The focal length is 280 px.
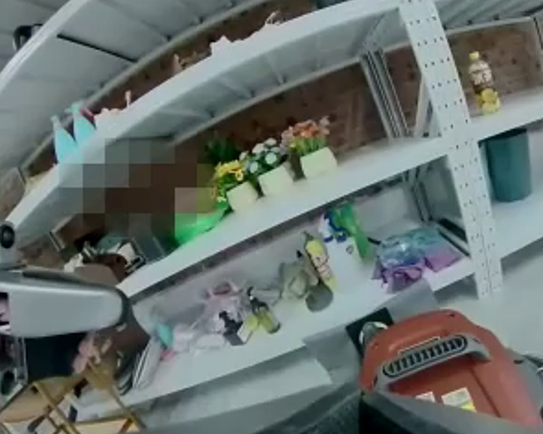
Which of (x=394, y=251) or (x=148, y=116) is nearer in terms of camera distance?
(x=148, y=116)

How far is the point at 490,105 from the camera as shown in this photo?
687 mm

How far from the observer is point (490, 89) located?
2.201 ft

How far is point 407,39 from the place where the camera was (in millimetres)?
1067

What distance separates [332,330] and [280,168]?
65.1cm

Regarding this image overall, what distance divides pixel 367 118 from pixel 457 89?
67.2 cm

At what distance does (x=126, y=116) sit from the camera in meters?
0.771

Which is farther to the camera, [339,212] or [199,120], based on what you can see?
[199,120]

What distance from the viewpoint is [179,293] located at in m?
1.651

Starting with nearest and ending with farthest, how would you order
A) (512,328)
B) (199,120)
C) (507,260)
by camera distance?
1. (512,328)
2. (507,260)
3. (199,120)

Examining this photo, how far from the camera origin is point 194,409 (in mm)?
1111

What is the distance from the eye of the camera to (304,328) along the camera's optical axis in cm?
91.5

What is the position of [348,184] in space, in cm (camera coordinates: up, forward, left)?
(9.1, 74.0, -20.5)

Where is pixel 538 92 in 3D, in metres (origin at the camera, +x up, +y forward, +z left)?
(0.624, 0.830, -1.119)

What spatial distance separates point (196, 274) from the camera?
162.2 cm

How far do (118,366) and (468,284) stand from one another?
1591mm

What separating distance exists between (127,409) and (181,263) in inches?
32.59

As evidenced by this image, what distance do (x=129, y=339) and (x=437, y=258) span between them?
1.504 m

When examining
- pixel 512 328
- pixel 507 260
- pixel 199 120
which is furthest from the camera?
pixel 199 120

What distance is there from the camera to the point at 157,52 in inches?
50.02

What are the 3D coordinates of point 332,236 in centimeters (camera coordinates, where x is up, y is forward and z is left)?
(-6.4, 92.8, -20.1)

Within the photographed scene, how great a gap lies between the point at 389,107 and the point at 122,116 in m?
1.041

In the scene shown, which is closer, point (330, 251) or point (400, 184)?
point (330, 251)
